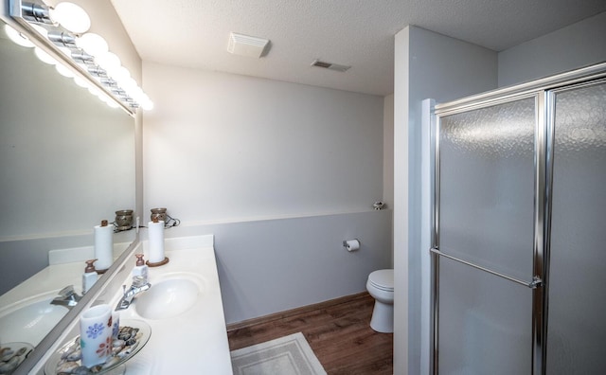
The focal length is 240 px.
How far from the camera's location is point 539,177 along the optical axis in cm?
102

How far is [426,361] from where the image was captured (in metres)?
1.47

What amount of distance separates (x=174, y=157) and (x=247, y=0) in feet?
4.36

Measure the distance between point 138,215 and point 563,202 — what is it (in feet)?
8.13

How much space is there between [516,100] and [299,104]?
176 cm

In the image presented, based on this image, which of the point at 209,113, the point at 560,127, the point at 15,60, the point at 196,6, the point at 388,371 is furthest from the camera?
the point at 209,113

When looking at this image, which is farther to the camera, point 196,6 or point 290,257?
point 290,257

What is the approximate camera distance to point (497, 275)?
1.18 meters

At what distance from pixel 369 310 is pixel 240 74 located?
2.66m

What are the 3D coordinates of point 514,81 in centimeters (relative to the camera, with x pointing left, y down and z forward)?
(-158, -79, 175)

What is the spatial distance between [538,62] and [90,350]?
2.77m

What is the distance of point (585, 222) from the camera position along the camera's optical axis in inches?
39.9

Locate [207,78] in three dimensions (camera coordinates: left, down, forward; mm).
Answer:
(847, -973, 2092)

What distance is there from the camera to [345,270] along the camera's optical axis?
259 centimetres

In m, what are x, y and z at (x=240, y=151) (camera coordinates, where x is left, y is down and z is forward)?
(0.59, -0.35, 2.23)

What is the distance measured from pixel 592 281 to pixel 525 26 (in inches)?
59.5

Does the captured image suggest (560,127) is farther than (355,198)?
No

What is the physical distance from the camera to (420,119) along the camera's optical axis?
1470 millimetres

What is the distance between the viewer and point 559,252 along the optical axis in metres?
1.02

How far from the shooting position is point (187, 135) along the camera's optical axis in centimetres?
204

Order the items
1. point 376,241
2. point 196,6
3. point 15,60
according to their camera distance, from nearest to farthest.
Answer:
point 15,60, point 196,6, point 376,241

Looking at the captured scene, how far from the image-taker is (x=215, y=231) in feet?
6.72

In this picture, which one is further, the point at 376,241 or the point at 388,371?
the point at 376,241
